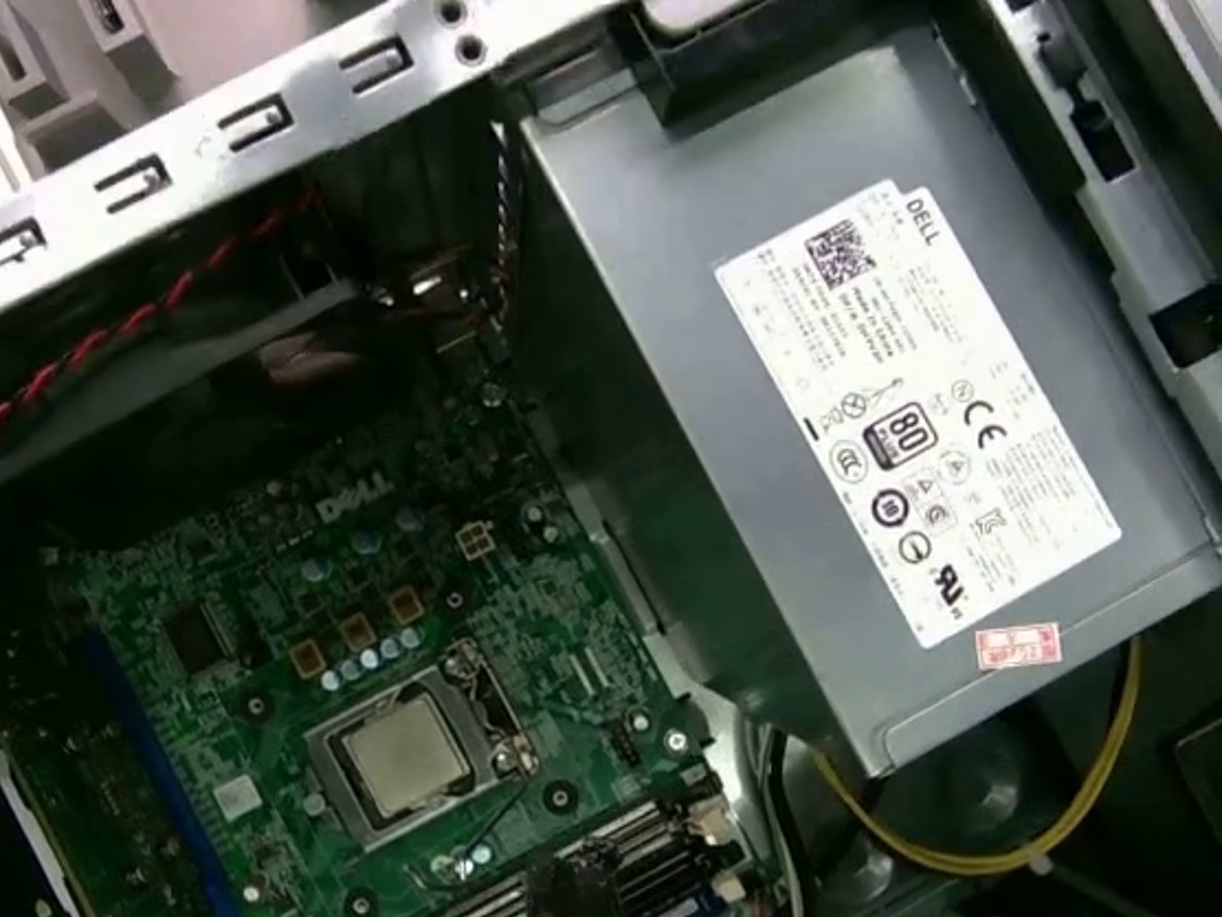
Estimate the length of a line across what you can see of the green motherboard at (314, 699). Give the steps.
True span ≈ 18.0 cm
Opposite edges: (40, 821), (604, 570)
Span in the image = √((604 - 40)² + (821 - 570)²) = 617 px
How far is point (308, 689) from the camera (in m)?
0.290
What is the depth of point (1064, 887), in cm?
27.1
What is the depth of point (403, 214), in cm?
19.7
